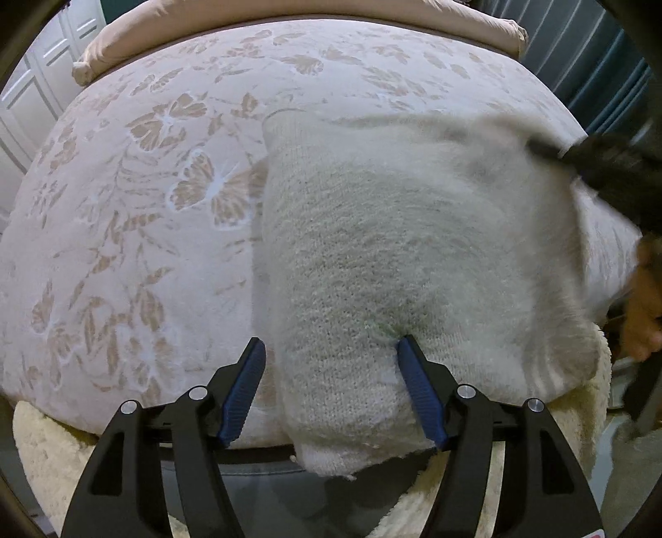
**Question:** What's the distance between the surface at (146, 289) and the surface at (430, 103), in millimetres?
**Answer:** Approximately 420 millimetres.

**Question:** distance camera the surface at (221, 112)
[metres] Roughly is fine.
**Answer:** Its depth is about 0.25 metres.

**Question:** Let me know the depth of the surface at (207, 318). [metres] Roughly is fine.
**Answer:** 0.18 metres, roughly.

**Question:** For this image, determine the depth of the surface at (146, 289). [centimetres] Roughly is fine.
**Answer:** It's about 18 centimetres away.

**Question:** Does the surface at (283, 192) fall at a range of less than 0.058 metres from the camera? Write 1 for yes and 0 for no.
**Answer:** 0

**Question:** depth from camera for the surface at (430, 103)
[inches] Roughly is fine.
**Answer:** It's about 11 inches away.

